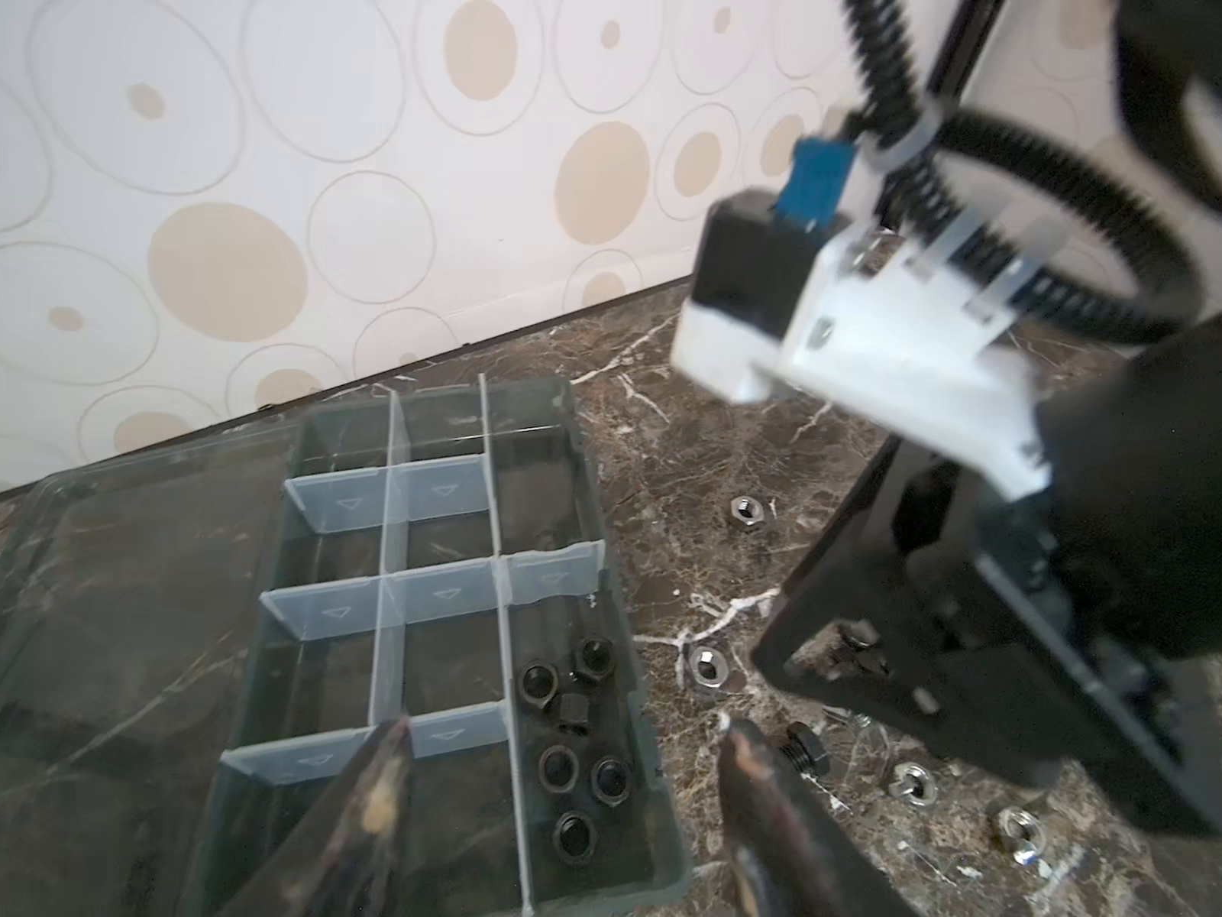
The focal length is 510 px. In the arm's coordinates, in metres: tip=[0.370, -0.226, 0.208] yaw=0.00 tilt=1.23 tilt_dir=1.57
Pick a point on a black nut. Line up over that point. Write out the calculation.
Black nut: pixel (538, 679)
Going straight down, the gripper lands at: (568, 886)
Offset right in the image ~ -0.017 m
Offset up in the image ~ 0.086 m
Image right, in the arm's axes = (cos(yaw), sin(yaw)) = (cos(0.00), sin(0.00)) = (1.000, 0.000)
Image up, in the arm's axes = (-sin(yaw), cos(yaw)) = (0.000, 1.000)
Move = offset right * image right + offset up * image up = -0.017 * (1.000, 0.000) + 0.086 * (0.000, 1.000) = (-0.017, 0.086) m
Goal = tip + move = (0.370, -0.226) + (-0.017, 0.086) = (0.353, -0.140) m
Length of the move = sqrt((-0.017)**2 + 0.086**2) = 0.088 m
Lined up before moving (within 0.02 m)? 0.088 >= 0.02, so no
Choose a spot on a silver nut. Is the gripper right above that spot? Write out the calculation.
Silver nut: pixel (747, 510)
Going straight down, the gripper lands at: (568, 886)
Offset right in the image ~ 0.129 m
Offset up in the image ~ 0.200 m
Image right, in the arm's axes = (cos(yaw), sin(yaw)) = (cos(0.00), sin(0.00)) = (1.000, 0.000)
Image up, in the arm's axes = (-sin(yaw), cos(yaw)) = (0.000, 1.000)
Move = offset right * image right + offset up * image up = 0.129 * (1.000, 0.000) + 0.200 * (0.000, 1.000) = (0.129, 0.200) m
Goal = tip + move = (0.370, -0.226) + (0.129, 0.200) = (0.499, -0.026) m
Length of the move = sqrt(0.129**2 + 0.200**2) = 0.238 m
Lined up (within 0.02 m)? 0.238 >= 0.02, so no
